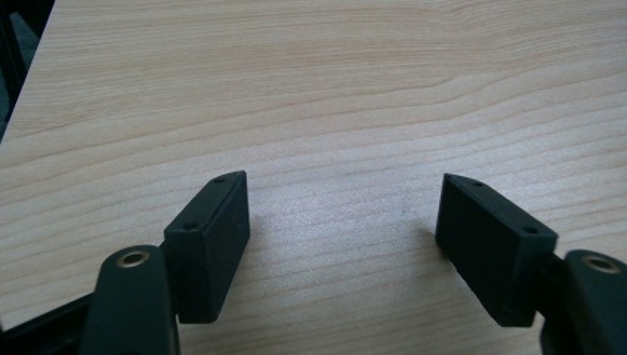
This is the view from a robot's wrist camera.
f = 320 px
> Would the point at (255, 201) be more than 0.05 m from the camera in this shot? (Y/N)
Y
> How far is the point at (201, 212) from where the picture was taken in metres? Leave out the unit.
0.072
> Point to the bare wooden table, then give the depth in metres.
(331, 88), 0.143 m
